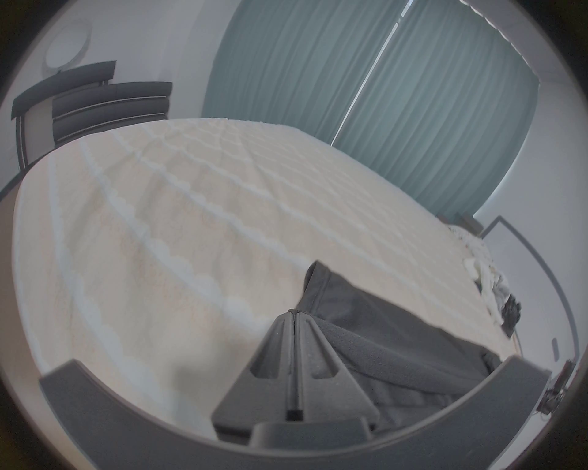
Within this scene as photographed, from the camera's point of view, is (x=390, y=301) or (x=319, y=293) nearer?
(x=319, y=293)

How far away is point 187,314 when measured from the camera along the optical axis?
8.9 centimetres

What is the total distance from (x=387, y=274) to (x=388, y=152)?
1.53 metres

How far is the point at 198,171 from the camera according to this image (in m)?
0.21

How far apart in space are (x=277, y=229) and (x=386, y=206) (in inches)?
17.30

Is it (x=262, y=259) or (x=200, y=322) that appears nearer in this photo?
(x=200, y=322)

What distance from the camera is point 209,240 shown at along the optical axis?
0.14 metres

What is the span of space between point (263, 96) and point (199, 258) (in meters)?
1.93

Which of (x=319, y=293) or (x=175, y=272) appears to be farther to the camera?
(x=319, y=293)

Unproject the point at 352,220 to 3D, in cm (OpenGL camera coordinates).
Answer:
(11.0, 2.9, -28.2)

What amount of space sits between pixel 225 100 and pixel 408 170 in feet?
7.17

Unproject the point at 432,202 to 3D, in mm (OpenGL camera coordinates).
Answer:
(1468, 352, -1313)

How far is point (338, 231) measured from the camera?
0.24 m

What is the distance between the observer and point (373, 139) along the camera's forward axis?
1.24m

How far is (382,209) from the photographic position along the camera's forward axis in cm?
41.4

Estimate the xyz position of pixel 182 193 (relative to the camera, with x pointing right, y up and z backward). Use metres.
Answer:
(-0.132, 0.050, -0.163)

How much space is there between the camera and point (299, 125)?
140.2 centimetres

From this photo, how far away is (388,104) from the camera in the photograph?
1.01 metres

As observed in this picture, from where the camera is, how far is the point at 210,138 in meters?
0.32

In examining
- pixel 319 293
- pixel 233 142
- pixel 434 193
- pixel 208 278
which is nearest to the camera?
pixel 208 278

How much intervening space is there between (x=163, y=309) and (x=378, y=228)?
35.1cm

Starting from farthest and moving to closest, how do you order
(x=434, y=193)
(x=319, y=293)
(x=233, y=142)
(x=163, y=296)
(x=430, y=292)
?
(x=434, y=193) > (x=233, y=142) > (x=430, y=292) > (x=319, y=293) > (x=163, y=296)

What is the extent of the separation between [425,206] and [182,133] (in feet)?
6.52
